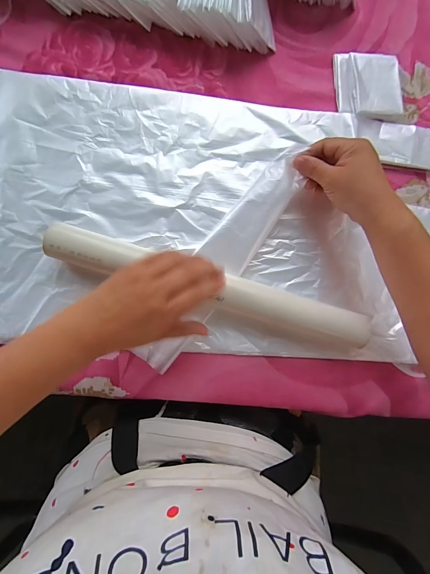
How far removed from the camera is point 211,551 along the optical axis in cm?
17.7

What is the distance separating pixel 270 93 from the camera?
36.4 centimetres

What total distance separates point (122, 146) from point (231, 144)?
131 mm

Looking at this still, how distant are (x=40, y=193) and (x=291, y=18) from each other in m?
0.39

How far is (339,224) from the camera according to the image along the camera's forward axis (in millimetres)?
355

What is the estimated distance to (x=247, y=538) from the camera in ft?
0.61

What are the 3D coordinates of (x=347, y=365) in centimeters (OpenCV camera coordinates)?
(16.2, 9.6, 34.9)

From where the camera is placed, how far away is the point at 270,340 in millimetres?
336

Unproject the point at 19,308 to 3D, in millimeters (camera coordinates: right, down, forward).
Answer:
(-216, 23, 315)

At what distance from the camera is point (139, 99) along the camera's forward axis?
13.45 inches

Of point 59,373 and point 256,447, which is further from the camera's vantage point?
point 256,447

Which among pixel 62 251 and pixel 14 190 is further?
pixel 14 190

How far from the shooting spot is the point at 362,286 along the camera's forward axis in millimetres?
353

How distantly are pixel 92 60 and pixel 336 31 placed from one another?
0.32 meters

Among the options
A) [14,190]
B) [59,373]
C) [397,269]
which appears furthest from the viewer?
[14,190]

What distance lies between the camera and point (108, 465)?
30.9cm

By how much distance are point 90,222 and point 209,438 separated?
0.28 m

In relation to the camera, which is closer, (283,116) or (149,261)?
(149,261)

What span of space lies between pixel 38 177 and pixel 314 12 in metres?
0.41

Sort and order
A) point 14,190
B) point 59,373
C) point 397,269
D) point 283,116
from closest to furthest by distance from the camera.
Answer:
point 59,373, point 397,269, point 14,190, point 283,116

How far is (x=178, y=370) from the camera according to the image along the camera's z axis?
0.33 m

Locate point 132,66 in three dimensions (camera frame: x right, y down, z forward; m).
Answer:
(-0.101, -0.270, 0.350)

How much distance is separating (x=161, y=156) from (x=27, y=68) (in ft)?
0.61
